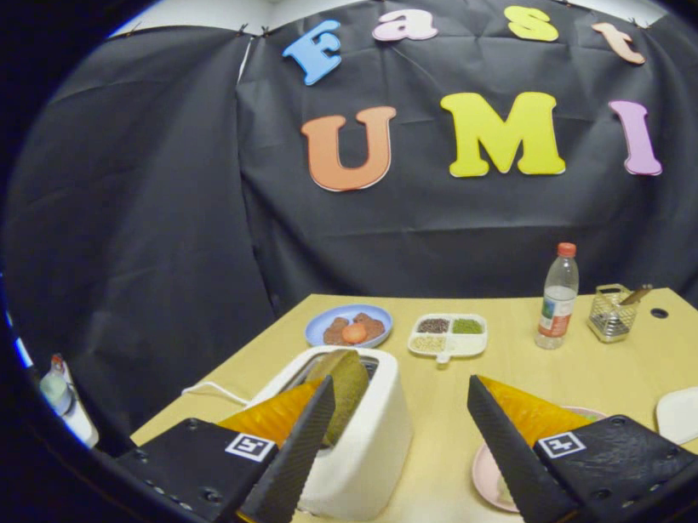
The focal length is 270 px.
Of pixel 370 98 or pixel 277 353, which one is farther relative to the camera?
pixel 370 98

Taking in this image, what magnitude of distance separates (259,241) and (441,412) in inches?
32.92

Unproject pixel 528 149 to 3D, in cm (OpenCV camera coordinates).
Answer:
(49.3, -38.1, 59.9)

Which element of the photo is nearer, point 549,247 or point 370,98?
point 549,247

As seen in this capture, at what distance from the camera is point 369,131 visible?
0.76 meters

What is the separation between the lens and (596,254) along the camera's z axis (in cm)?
58.0

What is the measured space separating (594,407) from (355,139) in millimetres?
955

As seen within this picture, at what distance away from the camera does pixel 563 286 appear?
1.157 ft

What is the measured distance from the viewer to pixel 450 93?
62.9 cm

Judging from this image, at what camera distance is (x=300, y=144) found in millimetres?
839

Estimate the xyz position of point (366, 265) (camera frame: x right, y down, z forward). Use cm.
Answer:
(5.5, 1.5, 87.1)

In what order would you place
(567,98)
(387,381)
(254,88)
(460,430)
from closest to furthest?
(387,381)
(460,430)
(567,98)
(254,88)

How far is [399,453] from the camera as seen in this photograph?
227 millimetres

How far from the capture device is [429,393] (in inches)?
14.92

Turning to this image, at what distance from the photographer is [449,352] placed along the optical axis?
0.45 meters

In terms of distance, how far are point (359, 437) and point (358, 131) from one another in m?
0.87

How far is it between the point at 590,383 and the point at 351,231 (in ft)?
2.54
